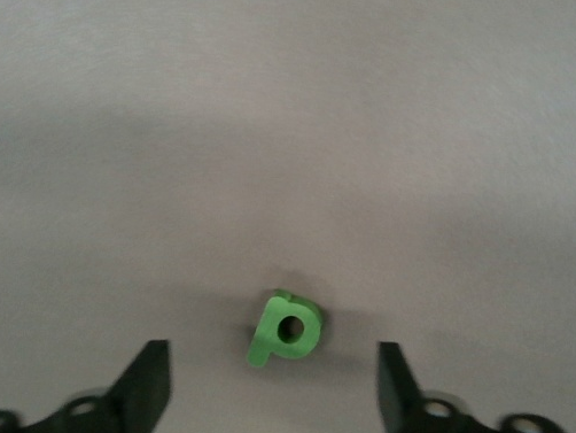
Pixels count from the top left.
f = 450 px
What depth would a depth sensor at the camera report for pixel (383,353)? Pixel (383,353) sits about 14.5 cm away.
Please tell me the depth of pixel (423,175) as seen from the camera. It's about 16.5 cm away.
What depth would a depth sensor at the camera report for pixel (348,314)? Looks like 17.9 cm.
